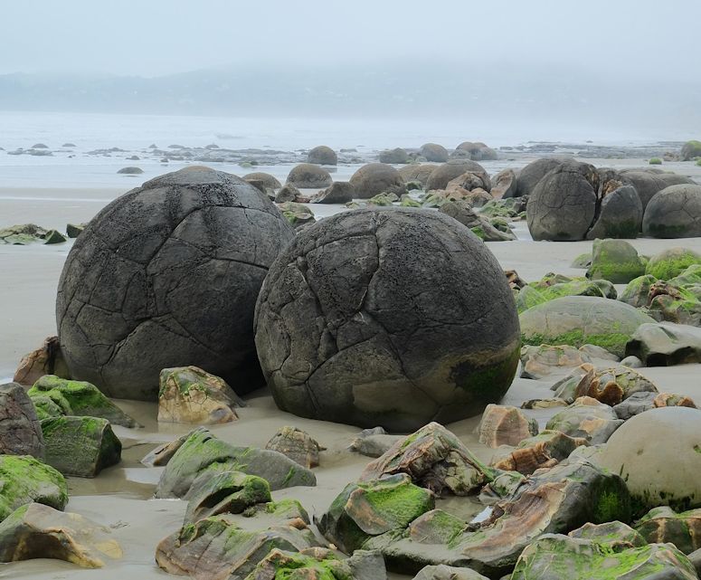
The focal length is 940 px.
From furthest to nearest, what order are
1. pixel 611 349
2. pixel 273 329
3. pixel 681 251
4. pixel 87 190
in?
pixel 87 190 > pixel 681 251 > pixel 611 349 > pixel 273 329

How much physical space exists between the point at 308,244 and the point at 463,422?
1.34 m

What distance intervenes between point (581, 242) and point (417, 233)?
9781 millimetres

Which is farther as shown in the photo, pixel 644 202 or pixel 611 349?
pixel 644 202

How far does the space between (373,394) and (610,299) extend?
307 cm

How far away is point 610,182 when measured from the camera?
48.8 ft

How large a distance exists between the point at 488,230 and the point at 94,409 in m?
10.4

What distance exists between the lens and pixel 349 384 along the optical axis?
17.0ft

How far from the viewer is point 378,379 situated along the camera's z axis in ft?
16.8

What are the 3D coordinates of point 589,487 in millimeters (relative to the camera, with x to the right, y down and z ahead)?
(815, 673, 3225)

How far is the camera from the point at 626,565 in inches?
105

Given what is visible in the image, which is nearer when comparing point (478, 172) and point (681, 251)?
point (681, 251)

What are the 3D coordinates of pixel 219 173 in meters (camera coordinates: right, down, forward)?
(-0.90, -0.80, 6.45)

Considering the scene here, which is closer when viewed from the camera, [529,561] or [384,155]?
[529,561]

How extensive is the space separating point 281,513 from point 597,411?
199 centimetres

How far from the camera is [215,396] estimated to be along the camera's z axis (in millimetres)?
5566

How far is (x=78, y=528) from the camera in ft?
11.4

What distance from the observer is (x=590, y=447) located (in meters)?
4.02

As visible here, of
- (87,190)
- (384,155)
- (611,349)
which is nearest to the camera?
(611,349)

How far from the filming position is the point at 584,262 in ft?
39.1

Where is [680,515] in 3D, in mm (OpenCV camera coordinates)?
(1121, 765, 3207)

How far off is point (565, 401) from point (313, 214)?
12.5 m

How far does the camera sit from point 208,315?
5922 millimetres
